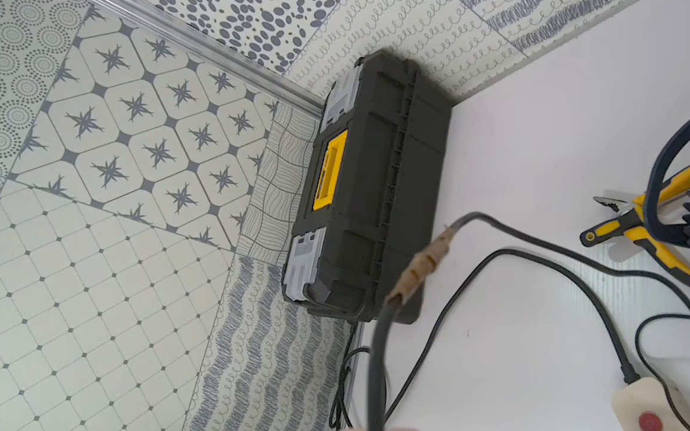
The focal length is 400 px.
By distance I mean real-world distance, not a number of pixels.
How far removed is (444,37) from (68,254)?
66.4 centimetres

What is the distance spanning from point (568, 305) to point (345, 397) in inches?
18.57

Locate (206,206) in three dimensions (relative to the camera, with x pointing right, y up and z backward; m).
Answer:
(-0.250, 0.014, -0.758)

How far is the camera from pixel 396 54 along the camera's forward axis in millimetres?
697

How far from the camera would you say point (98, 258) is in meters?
0.666

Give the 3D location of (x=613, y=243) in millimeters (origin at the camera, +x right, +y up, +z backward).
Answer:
(283, -28, -395)

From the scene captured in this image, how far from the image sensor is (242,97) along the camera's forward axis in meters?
0.828

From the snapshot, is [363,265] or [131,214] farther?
[131,214]

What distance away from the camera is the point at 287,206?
2.741 ft

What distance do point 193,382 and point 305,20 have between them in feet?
1.972

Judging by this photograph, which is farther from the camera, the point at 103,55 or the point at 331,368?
the point at 331,368

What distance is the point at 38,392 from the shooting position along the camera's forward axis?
0.601 meters

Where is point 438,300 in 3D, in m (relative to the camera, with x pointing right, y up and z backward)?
(0.148, -0.124, -0.600)

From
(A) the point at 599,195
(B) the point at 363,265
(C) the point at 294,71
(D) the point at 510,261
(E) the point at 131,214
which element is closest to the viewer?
(A) the point at 599,195

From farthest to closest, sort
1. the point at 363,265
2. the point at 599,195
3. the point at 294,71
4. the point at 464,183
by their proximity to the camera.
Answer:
1. the point at 294,71
2. the point at 464,183
3. the point at 363,265
4. the point at 599,195

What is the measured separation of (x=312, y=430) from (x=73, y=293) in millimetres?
475

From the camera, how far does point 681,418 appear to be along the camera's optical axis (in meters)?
0.278

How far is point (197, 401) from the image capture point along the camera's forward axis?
69.5cm

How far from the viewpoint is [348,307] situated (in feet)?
1.881

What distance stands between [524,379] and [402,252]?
25.1 centimetres

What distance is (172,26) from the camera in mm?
764

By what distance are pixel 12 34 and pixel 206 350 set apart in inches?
21.48

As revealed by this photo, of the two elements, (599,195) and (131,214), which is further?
(131,214)
